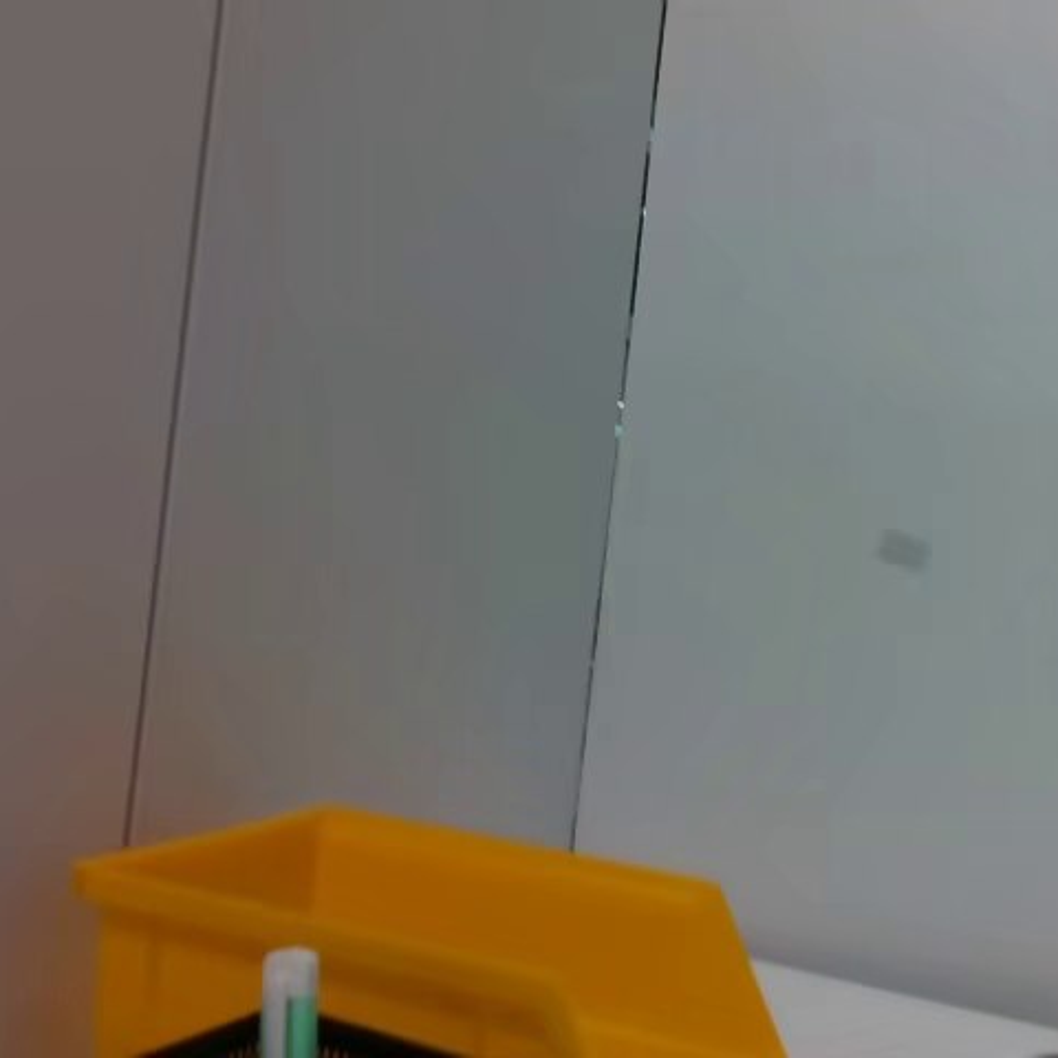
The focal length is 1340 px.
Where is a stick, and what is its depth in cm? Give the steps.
Location: (292, 1003)
Opposite edges: (263, 1002), (318, 1002)
Size in pixels = 318 - 263 = 55 px
Real size ≈ 1.4 cm
Depth = focal length · real size / size in pixels = 1340 · 1.4 / 55 = 34.1 cm
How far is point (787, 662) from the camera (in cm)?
85.6
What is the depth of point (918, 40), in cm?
84.3
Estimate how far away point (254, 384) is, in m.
0.558
